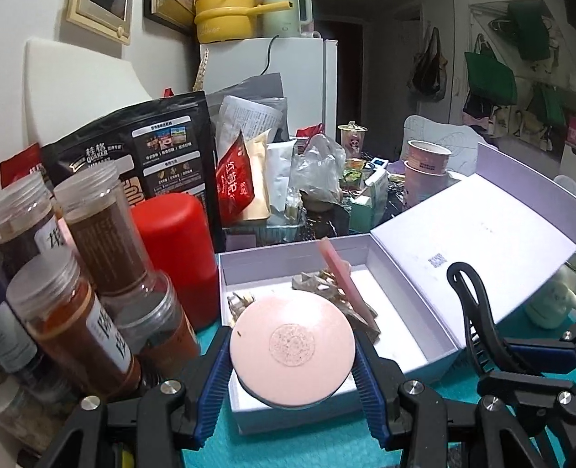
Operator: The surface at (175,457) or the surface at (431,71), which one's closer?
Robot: surface at (175,457)
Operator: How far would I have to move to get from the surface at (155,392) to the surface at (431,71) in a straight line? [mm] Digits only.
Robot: 2499
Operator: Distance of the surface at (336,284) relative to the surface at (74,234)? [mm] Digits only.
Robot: 272
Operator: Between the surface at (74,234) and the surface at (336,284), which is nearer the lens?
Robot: surface at (74,234)
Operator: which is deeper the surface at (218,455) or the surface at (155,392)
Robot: surface at (218,455)
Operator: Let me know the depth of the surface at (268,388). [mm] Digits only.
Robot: 89
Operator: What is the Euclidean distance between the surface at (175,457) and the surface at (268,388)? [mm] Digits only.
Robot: 47
